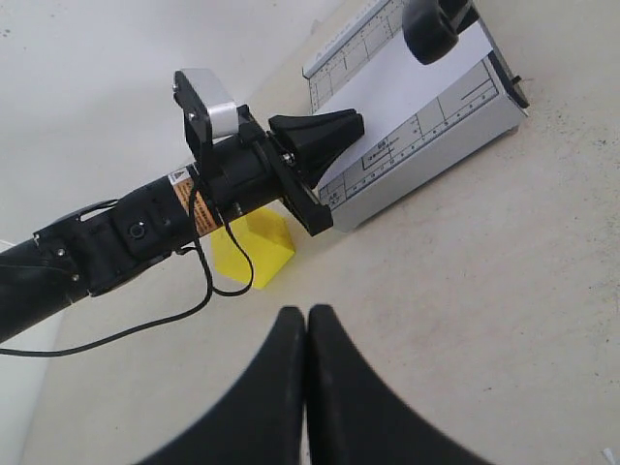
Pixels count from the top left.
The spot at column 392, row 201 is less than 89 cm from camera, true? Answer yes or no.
yes
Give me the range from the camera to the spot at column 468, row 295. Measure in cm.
It's about 32.2 cm away.
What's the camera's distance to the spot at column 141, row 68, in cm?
Its depth is about 70.8 cm.
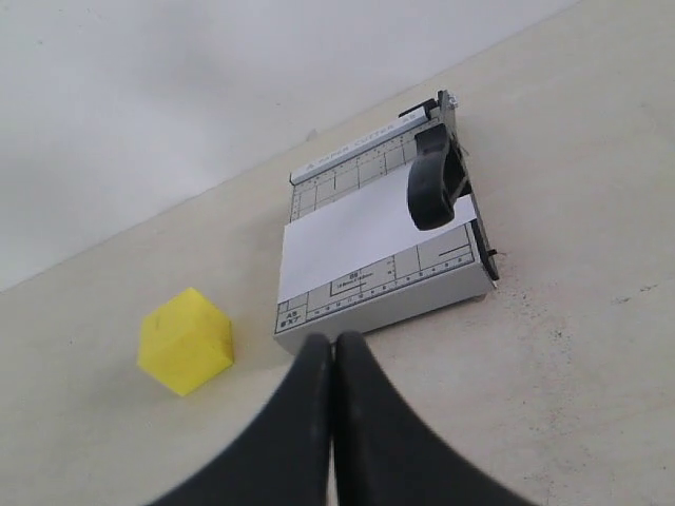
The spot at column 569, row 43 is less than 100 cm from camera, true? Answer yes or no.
yes
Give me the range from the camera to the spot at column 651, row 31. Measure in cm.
It's about 48.4 cm away.
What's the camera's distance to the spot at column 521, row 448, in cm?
Its depth is about 30.1 cm.
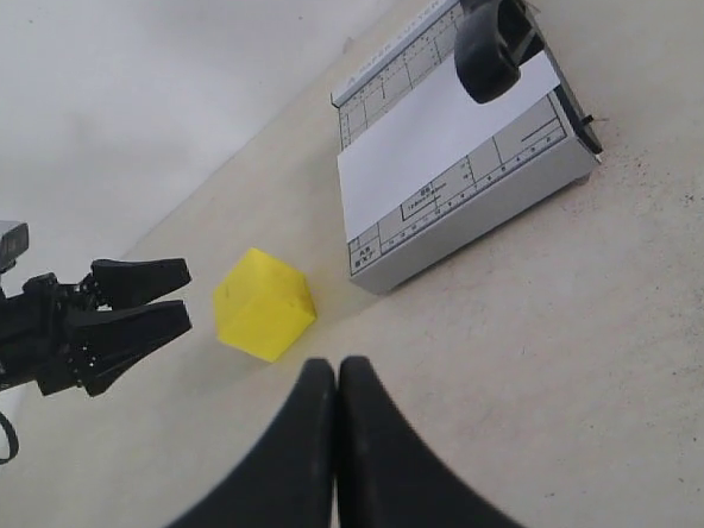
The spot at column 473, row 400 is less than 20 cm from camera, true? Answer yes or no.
no
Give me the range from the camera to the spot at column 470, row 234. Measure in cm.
It's about 38.9 cm away.
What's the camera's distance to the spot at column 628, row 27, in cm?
Its depth is about 38.3 cm.
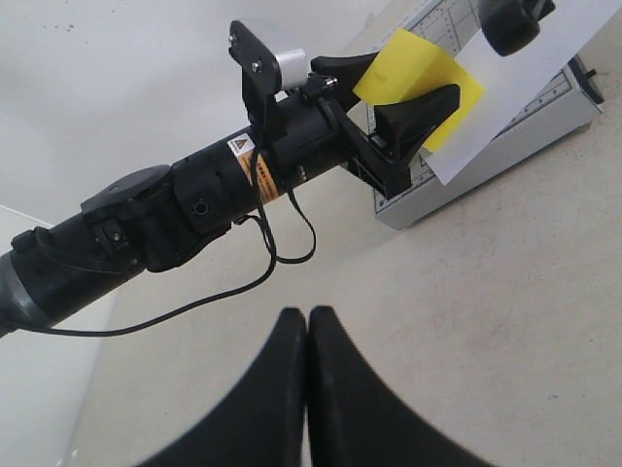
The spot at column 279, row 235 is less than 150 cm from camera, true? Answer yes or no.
yes
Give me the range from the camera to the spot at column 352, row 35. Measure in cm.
It's about 68.6 cm away.
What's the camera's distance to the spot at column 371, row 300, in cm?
Its depth is about 43.1 cm.
